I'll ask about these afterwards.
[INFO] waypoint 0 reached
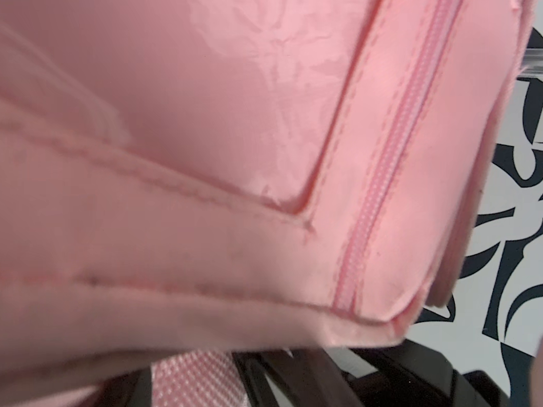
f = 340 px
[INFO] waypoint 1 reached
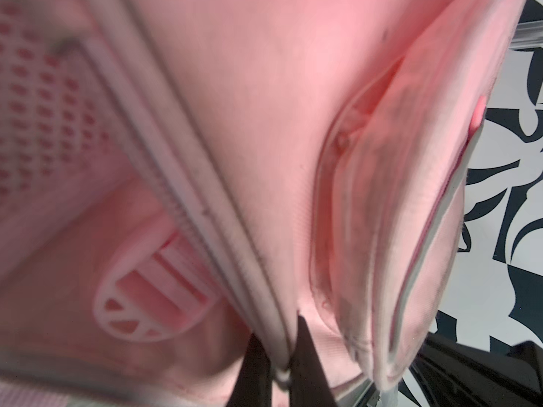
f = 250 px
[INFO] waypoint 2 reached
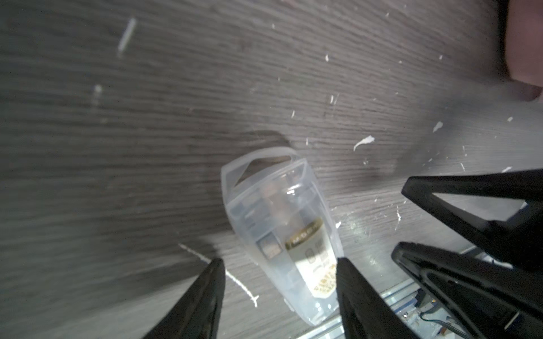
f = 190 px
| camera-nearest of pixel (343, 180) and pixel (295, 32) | Pixel (295, 32) |
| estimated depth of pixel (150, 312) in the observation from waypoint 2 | 9.0 centimetres |
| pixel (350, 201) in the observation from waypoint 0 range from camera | 10.7 centimetres |
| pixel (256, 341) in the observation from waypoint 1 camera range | 7.7 centimetres |
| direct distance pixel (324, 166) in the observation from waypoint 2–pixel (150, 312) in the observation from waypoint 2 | 10.8 centimetres |
